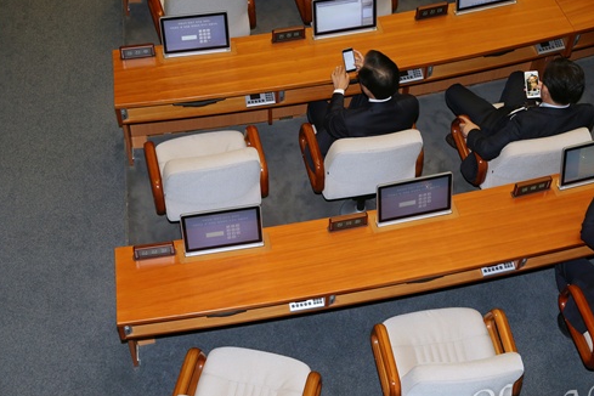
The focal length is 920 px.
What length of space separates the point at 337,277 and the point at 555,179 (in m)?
1.33

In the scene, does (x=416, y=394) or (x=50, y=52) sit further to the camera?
(x=50, y=52)

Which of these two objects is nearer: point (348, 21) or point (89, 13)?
point (348, 21)

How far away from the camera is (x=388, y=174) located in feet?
16.5

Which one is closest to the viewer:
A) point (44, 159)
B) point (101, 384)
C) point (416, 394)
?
point (416, 394)

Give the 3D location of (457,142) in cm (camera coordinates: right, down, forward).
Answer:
(94, -32, 537)

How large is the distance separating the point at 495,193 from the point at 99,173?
2.47 m

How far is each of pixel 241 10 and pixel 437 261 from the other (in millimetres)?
2199

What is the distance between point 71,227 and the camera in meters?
5.52

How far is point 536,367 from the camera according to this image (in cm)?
500

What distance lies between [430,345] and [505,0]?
2.47 m

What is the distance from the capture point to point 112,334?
16.7ft

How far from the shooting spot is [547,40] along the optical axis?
5.73m

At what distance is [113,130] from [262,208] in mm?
1157

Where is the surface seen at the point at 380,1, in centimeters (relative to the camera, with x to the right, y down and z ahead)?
(55, -130, 608)

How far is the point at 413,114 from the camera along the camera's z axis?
17.1ft

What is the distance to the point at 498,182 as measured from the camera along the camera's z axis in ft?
16.8

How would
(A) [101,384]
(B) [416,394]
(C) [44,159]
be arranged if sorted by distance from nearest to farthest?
(B) [416,394], (A) [101,384], (C) [44,159]

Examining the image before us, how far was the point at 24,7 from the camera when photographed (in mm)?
6738

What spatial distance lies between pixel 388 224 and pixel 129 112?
1.76 metres

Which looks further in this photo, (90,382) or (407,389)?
(90,382)

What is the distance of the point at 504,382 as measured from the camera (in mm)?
3948

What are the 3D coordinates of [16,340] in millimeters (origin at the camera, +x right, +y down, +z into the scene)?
(-1531, 779, 5045)
